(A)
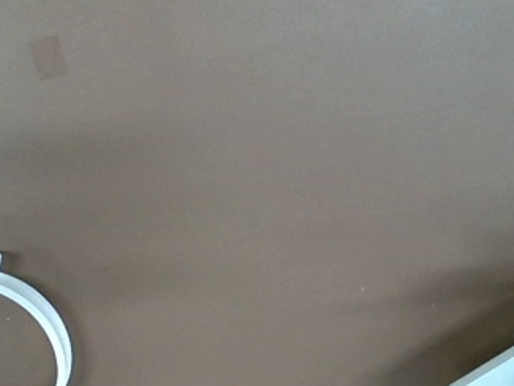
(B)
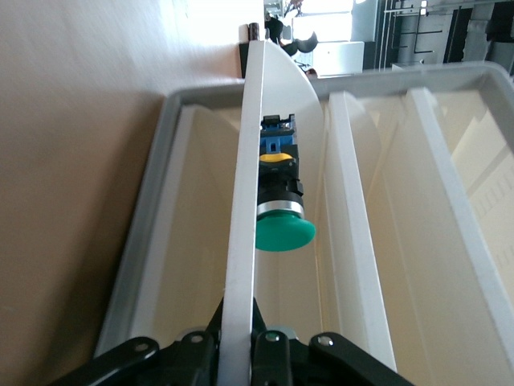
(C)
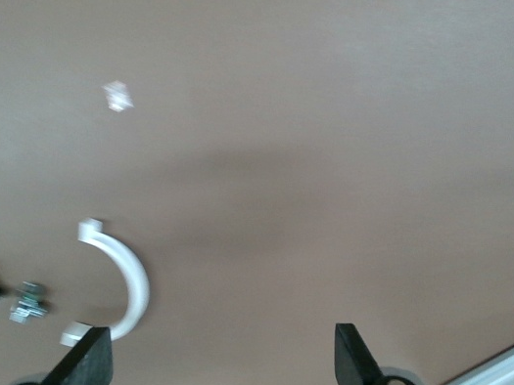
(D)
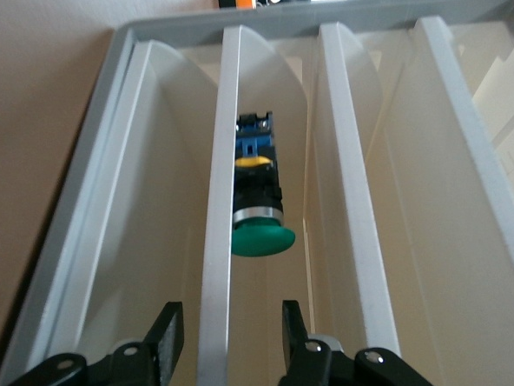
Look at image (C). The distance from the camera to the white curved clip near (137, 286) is 51 cm.
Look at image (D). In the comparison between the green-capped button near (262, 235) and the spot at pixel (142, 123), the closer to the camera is the green-capped button near (262, 235).
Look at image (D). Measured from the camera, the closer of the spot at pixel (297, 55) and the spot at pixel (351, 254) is the spot at pixel (351, 254).
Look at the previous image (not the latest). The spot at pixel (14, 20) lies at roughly 45 cm from the camera.
